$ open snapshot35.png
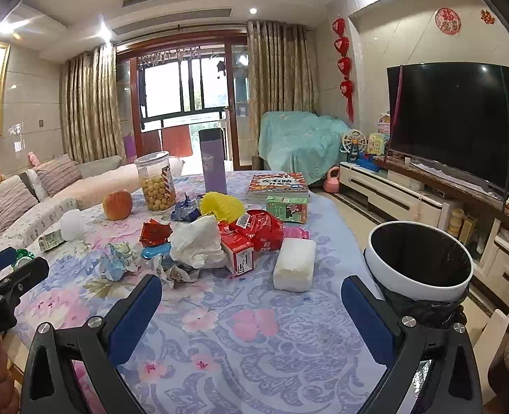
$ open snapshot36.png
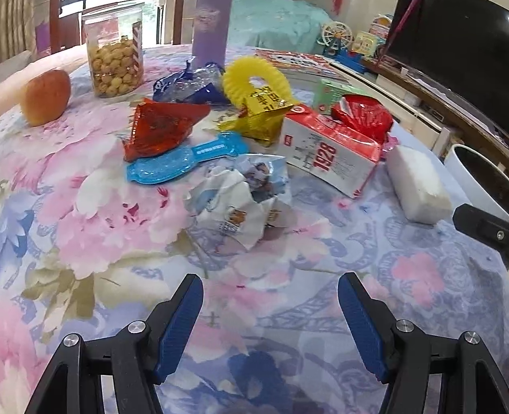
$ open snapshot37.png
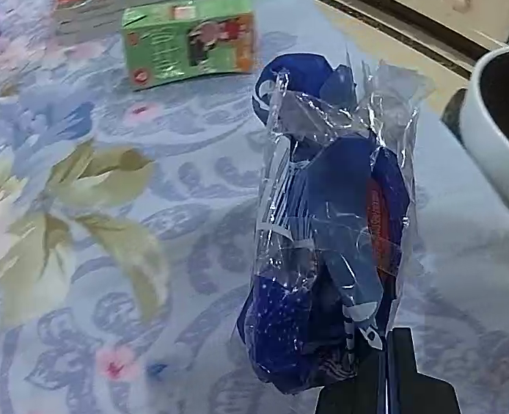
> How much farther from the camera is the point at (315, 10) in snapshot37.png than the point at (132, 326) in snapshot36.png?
29.5 centimeters
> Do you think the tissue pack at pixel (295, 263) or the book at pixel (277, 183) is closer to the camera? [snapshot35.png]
the tissue pack
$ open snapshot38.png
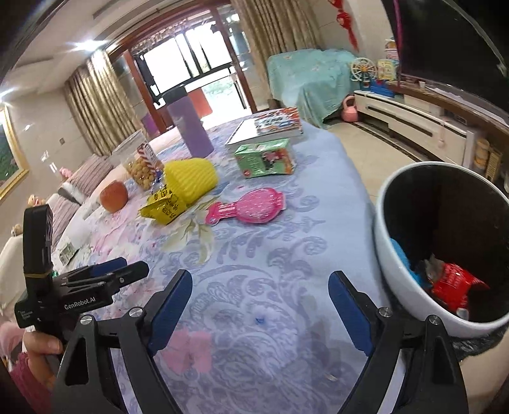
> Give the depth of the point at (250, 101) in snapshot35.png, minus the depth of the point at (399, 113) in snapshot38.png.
145.1 centimeters
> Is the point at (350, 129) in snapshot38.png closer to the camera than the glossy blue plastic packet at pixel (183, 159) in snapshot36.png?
no
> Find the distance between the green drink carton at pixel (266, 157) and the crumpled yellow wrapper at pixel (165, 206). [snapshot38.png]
15.4 centimeters
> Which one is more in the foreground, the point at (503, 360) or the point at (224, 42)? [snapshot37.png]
the point at (503, 360)
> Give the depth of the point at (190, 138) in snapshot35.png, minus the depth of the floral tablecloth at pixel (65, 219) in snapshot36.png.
329.0 centimeters
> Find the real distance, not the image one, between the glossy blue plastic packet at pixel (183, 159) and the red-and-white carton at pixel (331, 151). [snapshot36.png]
13.1 centimeters
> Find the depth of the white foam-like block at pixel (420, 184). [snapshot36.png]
18.8 centimeters
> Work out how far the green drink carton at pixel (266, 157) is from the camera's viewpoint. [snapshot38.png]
25.6 centimeters
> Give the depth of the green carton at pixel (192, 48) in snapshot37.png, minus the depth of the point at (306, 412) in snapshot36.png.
19.2 centimeters
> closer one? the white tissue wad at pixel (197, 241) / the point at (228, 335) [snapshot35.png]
the point at (228, 335)
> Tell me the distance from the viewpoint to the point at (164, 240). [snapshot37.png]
21.6 centimeters
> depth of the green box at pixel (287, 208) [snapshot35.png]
39.5 centimeters
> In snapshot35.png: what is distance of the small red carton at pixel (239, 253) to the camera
26.3 centimeters
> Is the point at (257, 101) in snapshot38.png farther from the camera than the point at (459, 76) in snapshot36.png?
yes
